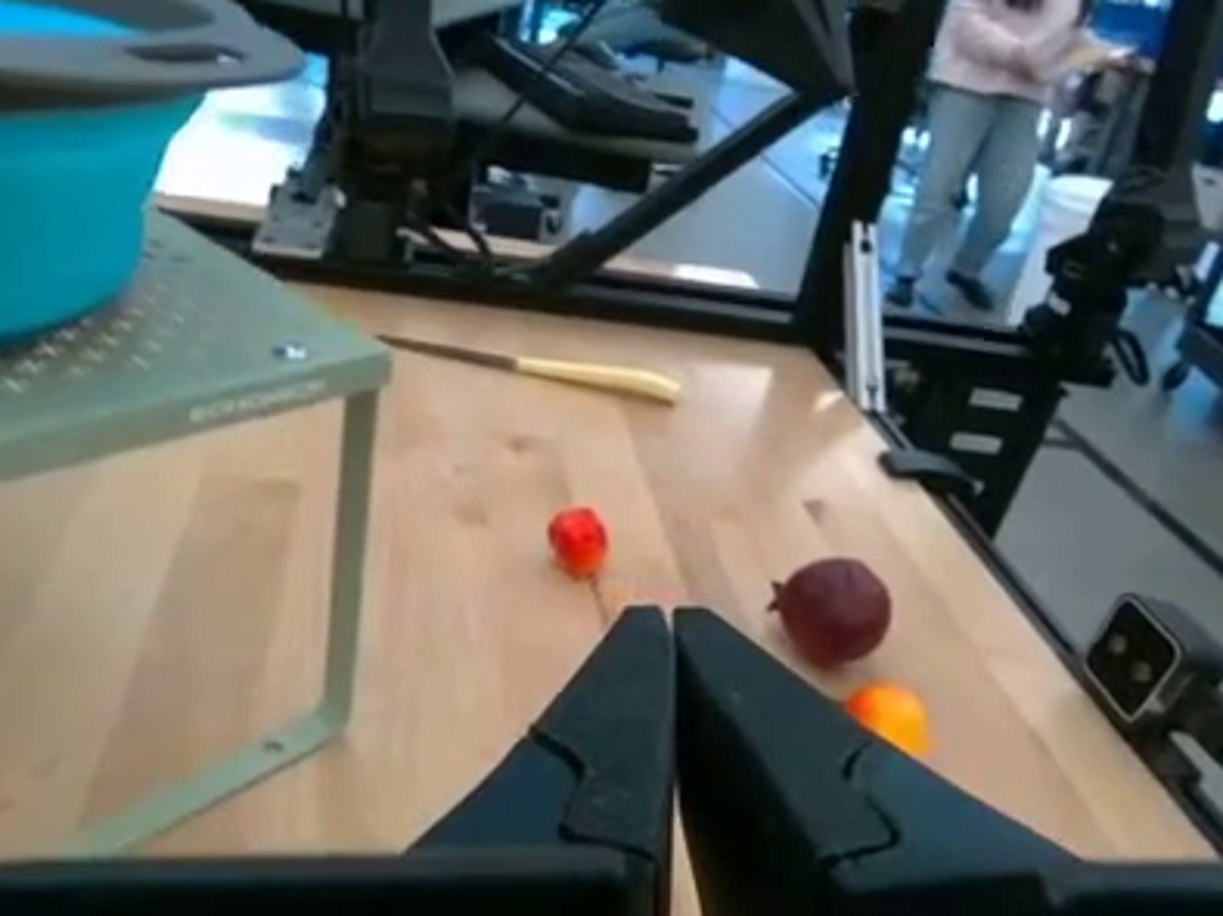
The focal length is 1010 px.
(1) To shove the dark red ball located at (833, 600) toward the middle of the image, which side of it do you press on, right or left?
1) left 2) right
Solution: 2
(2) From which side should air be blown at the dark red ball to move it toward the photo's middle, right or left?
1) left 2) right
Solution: 2
